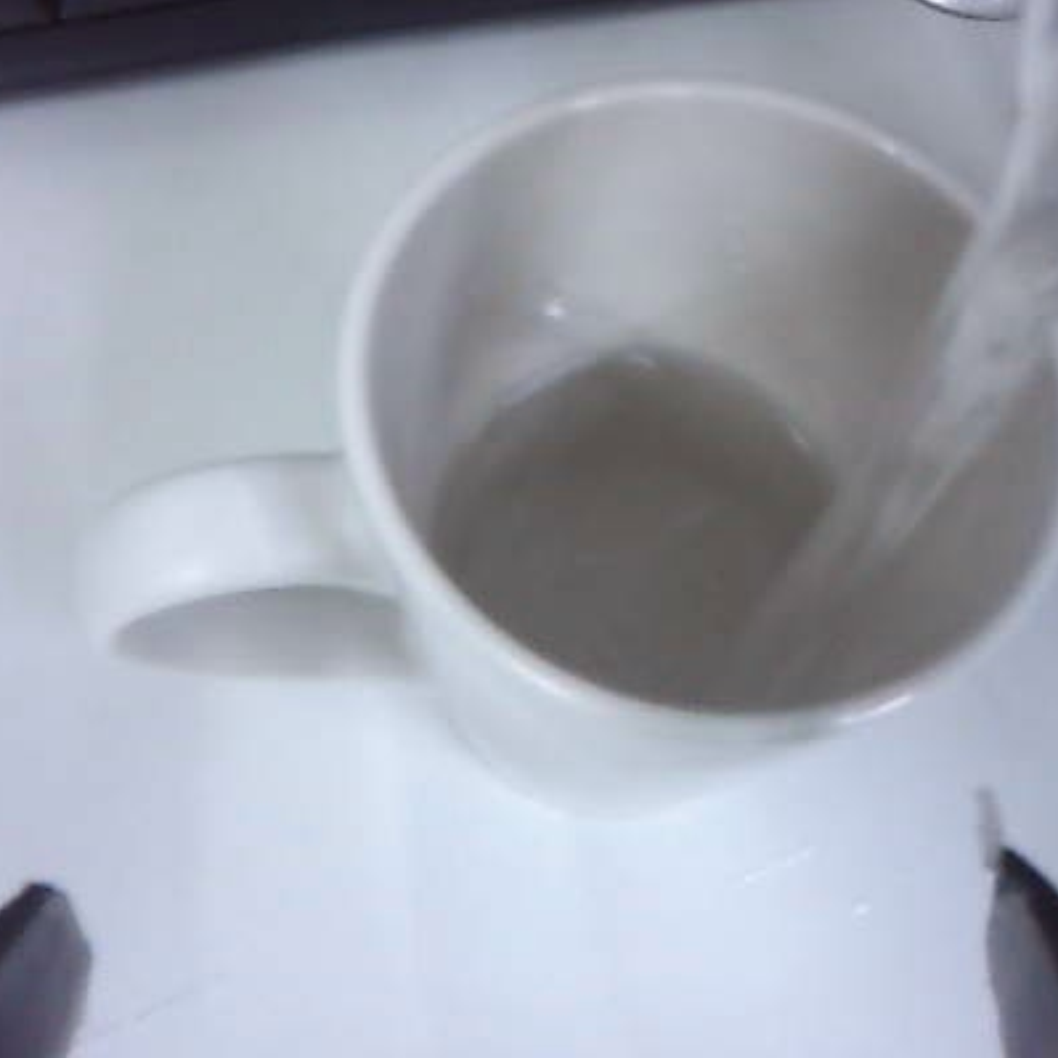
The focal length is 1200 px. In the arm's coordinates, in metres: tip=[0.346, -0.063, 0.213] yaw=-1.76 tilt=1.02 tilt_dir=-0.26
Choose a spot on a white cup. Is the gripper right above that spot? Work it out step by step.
White cup: at (743, 229)
Going straight down, the gripper lands at: (494, 1012)
Error right in the image ≈ 0.026 m
Error up in the image ≈ 0.094 m
Image right, in the arm's axes = (cos(yaw), sin(yaw)) = (cos(-1.76), sin(-1.76)) = (-0.188, -0.982)
Image up, in the arm's axes = (-sin(yaw), cos(yaw)) = (0.982, -0.188)
Move = error right · image right + error up · image up = 0.026 · (-0.188, -0.982) + 0.094 · (0.982, -0.188) = (0.087, -0.043) m
Target = tip + move = (0.346, -0.063) + (0.087, -0.043) = (0.433, -0.106) m
Distance to move = √(0.087² + (-0.043)²) = 0.097 m
Lined up (within 0.02 m)? 0.097 ≥ 0.02, so no
